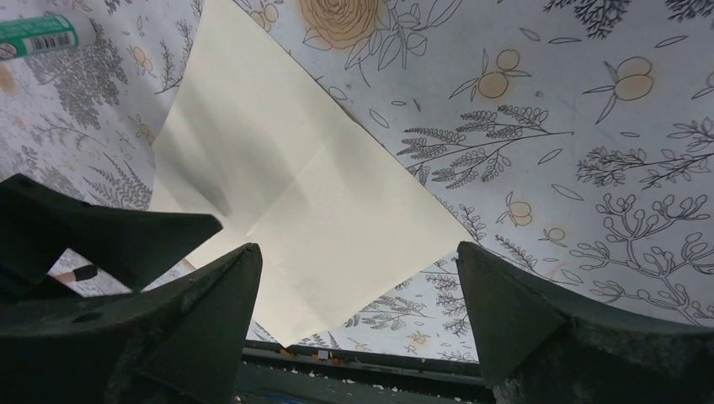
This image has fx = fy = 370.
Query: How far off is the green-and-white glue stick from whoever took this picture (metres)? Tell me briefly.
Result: The green-and-white glue stick sits 0.225 metres from the camera.
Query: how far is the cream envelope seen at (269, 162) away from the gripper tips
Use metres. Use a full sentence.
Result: Measured at the fingertips, my distance to the cream envelope is 0.111 metres.
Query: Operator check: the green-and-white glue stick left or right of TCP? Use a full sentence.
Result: In the photo, the green-and-white glue stick is found to the left of the gripper.
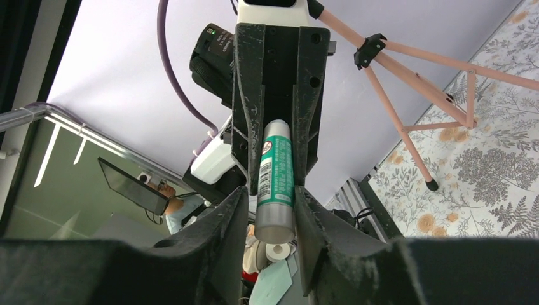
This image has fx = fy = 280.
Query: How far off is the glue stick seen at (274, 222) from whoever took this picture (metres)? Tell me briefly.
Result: The glue stick sits 0.126 metres from the camera.
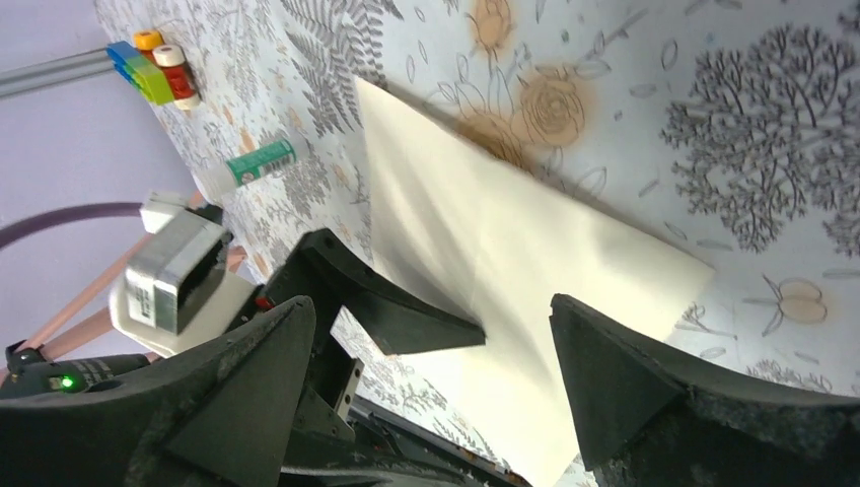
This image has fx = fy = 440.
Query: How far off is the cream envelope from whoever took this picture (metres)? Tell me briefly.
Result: The cream envelope sits 0.226 metres from the camera.
